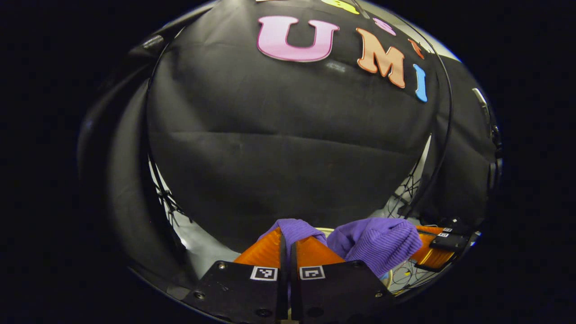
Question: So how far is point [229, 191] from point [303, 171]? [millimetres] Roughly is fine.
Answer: 266 millimeters

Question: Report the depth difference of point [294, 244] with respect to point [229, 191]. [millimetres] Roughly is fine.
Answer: -350 millimeters

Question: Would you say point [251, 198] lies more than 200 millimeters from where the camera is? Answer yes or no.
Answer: yes

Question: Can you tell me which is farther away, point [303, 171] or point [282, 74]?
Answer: point [303, 171]

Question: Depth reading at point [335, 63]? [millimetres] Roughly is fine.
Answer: 352 millimeters

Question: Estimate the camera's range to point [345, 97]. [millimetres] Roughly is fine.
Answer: 412 millimeters

